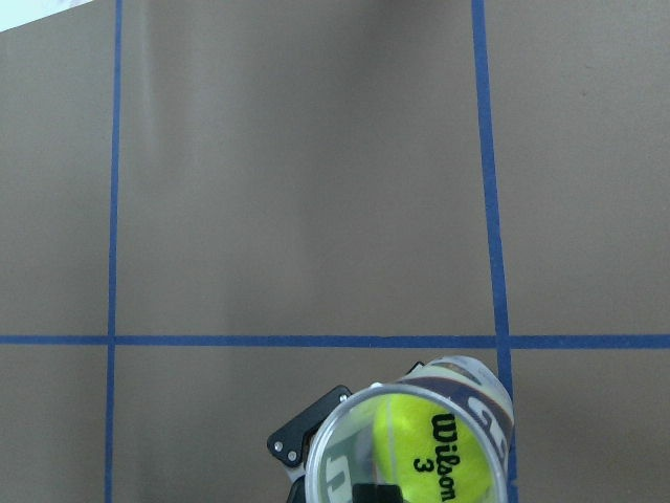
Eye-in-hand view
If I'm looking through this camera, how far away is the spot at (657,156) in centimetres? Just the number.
34.9
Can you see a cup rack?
No
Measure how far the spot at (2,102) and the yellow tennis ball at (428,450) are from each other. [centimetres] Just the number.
69.1
